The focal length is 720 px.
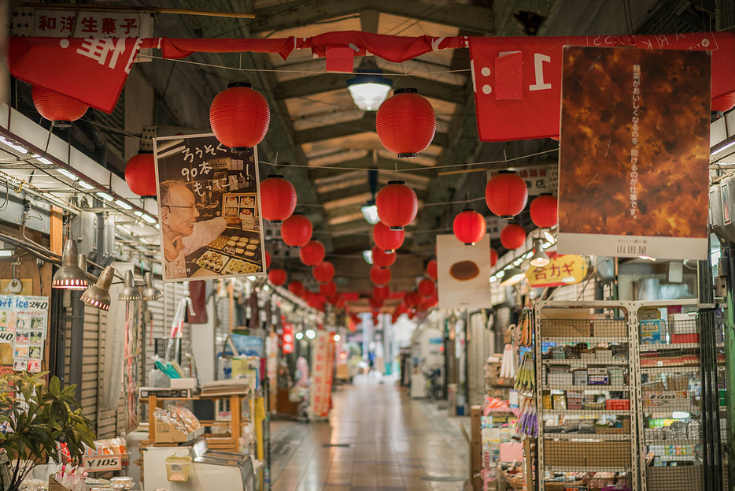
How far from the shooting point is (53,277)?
287 inches

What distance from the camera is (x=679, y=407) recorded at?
6.66 meters

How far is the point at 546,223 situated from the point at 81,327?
18.5 ft

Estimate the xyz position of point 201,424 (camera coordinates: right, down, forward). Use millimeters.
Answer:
(-1990, 2137, 8601)

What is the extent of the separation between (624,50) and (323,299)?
20.9m

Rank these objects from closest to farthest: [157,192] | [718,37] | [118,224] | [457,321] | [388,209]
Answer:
[718,37] < [157,192] < [388,209] < [118,224] < [457,321]

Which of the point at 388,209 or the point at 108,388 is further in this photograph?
the point at 108,388

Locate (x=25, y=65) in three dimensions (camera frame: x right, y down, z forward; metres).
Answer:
(-2.22, -1.17, 4.70)

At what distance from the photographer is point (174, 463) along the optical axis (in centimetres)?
724

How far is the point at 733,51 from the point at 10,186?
597cm

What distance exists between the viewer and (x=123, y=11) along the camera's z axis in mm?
4968

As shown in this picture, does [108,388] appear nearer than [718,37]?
No

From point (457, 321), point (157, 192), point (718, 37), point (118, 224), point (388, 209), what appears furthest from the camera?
point (457, 321)

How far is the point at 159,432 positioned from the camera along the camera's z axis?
24.8ft

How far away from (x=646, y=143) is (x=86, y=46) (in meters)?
3.63

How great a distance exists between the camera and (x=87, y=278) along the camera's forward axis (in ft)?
24.7

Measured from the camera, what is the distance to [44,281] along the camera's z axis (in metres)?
8.05

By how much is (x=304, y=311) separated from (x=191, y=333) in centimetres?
1980

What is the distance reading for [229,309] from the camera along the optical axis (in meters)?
17.7

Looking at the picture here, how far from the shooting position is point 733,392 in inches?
252

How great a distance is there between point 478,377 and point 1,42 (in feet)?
64.1

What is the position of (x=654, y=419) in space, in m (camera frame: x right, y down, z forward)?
(2.67, 1.62, 6.65)

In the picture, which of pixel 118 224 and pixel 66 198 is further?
pixel 118 224
